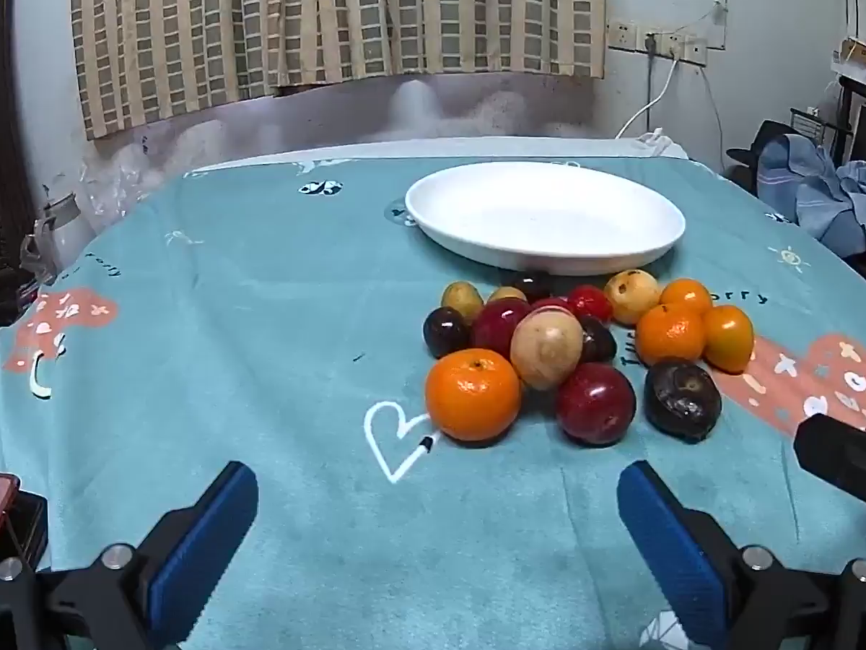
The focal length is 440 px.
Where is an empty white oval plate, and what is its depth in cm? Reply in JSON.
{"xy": [545, 215], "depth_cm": 41.8}
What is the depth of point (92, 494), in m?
0.17
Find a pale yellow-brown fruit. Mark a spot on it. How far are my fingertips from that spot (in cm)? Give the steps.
Where the fingertips would meet: pixel (434, 452), depth ~ 13.1 cm
Pale yellow-brown fruit: pixel (546, 347), depth ~ 19.4 cm
Forward = object depth - fingertip depth = 19.4 - 13.1 = 6.3 cm
Right of the fingertips ~ 5.0 cm
Down from the fingertips ~ -3.0 cm
Distance = sqrt(forward**2 + right**2 + down**2) = sqrt(6.3**2 + 5.0**2 + (-3.0)**2) = 8.6 cm
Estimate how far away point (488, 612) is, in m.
0.14
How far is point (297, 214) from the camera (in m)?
0.45
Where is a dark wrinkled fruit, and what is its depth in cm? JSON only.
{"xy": [682, 399], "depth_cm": 19.6}
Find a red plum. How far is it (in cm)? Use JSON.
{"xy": [595, 403], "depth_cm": 18.8}
